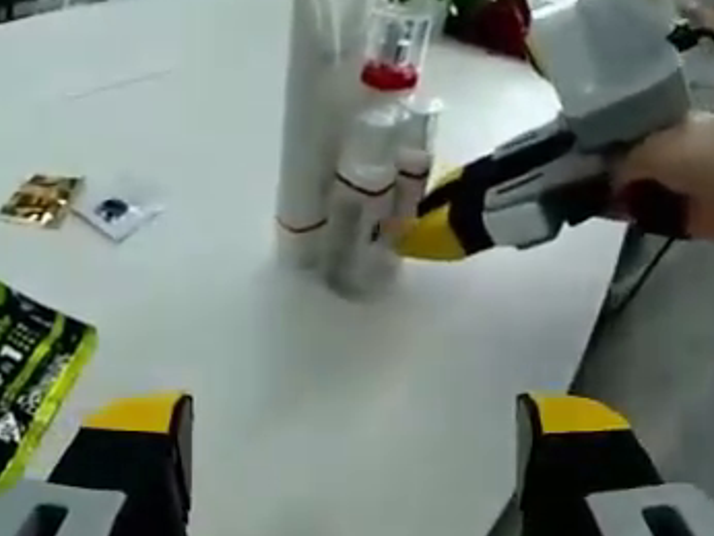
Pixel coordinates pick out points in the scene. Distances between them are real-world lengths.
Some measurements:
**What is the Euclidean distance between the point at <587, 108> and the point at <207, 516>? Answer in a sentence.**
A string stretched from the point at <587, 108> to the point at <207, 516> would measure 245 mm.

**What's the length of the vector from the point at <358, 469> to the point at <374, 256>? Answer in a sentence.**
A straight line from the point at <358, 469> to the point at <374, 256> would be 127 mm long.

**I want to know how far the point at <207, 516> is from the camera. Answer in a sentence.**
The z-distance from the camera to the point at <207, 516> is 167 mm.

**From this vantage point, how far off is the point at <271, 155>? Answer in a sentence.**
The point at <271, 155> sits 395 mm from the camera.

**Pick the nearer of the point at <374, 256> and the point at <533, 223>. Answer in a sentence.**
Of the point at <374, 256> and the point at <533, 223>, the camera is closer to the point at <533, 223>.

